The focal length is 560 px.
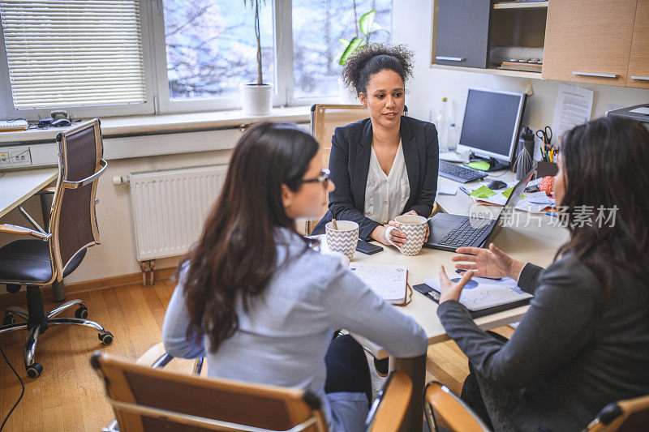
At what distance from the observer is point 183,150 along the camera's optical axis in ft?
10.7

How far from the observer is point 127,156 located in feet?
10.2

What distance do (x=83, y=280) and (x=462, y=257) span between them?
2.46m

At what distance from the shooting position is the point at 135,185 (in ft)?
10.4

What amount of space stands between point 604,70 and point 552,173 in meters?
0.56

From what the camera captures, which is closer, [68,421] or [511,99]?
[68,421]

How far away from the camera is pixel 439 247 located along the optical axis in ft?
5.87

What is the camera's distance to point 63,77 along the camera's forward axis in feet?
10.3

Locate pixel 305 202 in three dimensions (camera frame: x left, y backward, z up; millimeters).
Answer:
(39, -1146, 28)

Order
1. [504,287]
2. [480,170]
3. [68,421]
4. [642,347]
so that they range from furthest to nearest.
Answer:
1. [480,170]
2. [68,421]
3. [504,287]
4. [642,347]

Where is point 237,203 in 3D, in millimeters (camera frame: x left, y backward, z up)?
(171, -1100, 24)

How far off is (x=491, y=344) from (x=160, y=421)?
71 centimetres

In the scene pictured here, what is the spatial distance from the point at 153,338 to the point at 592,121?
2.30 meters

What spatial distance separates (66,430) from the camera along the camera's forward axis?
214cm

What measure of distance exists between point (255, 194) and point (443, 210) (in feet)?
4.53

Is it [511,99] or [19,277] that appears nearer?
[19,277]

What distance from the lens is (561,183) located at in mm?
1206

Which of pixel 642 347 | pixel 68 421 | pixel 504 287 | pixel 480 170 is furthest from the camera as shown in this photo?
pixel 480 170

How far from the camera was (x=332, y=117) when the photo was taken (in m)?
2.67

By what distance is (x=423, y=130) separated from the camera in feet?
7.53

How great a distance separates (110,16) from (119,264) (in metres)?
1.42

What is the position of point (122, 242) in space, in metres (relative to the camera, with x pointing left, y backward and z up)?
(1.19, -3.30, -0.16)

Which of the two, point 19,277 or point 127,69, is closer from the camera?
point 19,277
